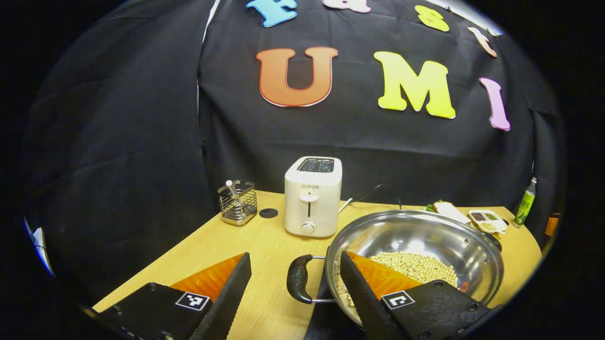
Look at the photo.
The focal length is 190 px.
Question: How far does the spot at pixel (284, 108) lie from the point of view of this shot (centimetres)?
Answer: 62.7 centimetres

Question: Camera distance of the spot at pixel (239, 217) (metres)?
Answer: 0.383 metres

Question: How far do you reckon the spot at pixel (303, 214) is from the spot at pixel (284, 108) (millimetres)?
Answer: 447 millimetres

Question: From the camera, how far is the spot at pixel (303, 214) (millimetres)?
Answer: 359 millimetres

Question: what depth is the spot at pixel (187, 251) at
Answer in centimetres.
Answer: 27.5 centimetres

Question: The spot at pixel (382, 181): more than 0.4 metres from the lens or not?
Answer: yes

